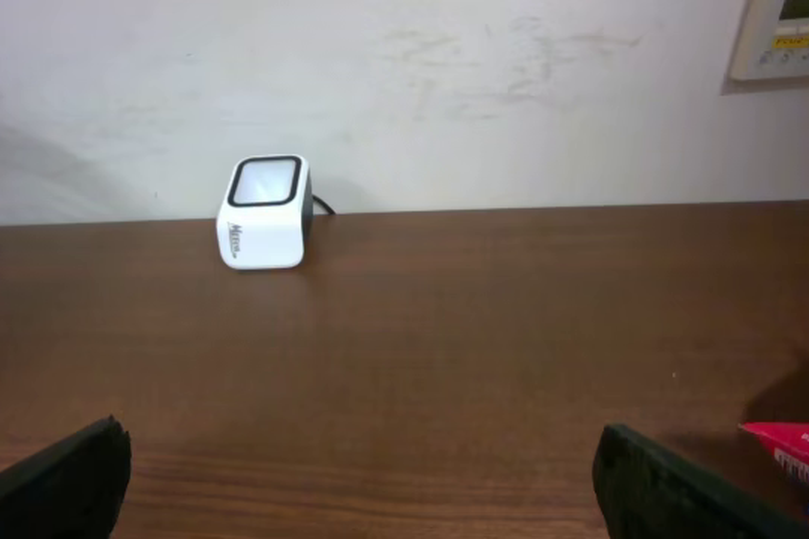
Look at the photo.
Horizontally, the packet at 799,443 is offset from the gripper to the right.
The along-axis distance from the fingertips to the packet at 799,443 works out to 101 mm.
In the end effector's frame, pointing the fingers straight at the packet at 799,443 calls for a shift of 205 mm to the right and 97 mm down.
